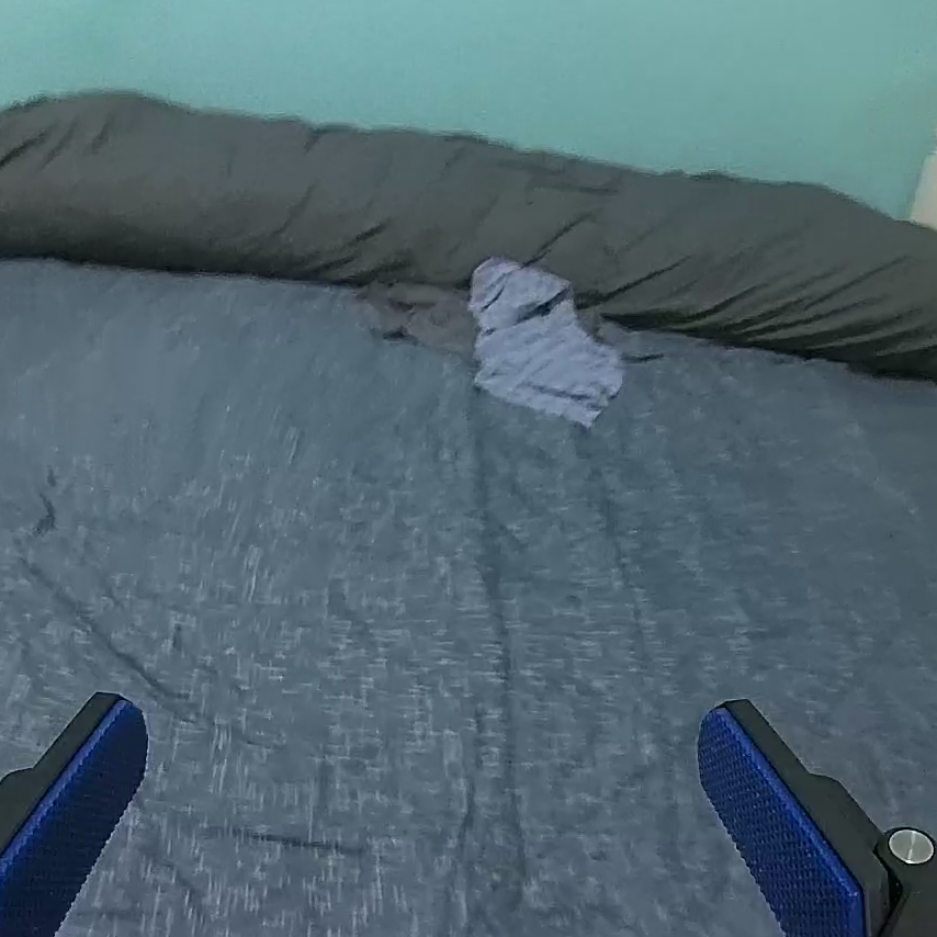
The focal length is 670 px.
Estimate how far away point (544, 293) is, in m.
0.786
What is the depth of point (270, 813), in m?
0.324
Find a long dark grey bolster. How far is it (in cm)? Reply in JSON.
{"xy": [450, 211], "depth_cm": 81.8}
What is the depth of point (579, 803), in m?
0.347
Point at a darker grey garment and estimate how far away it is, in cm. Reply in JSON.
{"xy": [419, 315], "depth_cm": 78.1}
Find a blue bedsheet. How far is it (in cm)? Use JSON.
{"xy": [308, 542], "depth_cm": 48.7}
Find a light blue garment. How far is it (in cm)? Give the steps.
Location: (543, 349)
Edges: (472, 320), (624, 366)
Size in pixels = sqrt((624 - 472)^2 + (366 - 320)^2) = 159 px
Physical size ≈ 18.7 cm
Depth = focal length * physical size / size in pixels = 670 * 18.7 / 159 = 78.8 cm
